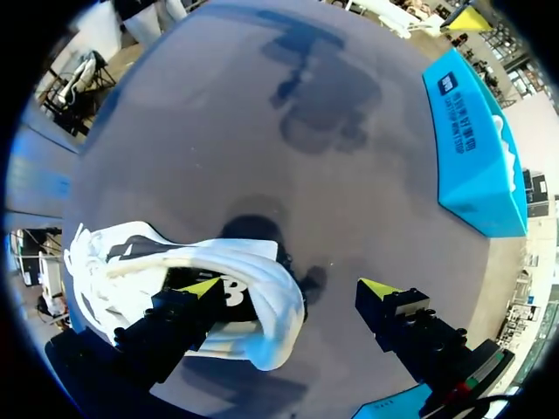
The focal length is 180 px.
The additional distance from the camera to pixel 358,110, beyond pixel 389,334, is 16.2 cm.
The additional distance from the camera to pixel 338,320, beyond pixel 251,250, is 3.5 cm.
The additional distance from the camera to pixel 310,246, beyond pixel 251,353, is 11.7 cm.
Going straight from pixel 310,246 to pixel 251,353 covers 13.1 cm.
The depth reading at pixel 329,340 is 18.9 cm.
